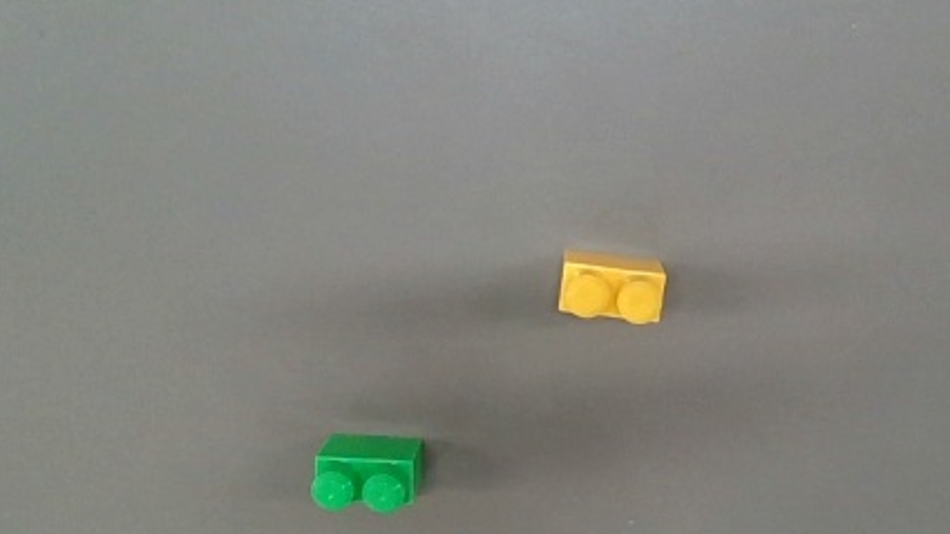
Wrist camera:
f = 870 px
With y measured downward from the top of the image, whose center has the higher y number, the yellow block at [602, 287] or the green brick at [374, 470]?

the green brick

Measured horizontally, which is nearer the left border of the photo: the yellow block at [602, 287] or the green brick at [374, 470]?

the green brick

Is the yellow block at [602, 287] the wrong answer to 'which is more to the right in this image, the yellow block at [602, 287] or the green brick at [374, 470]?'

no

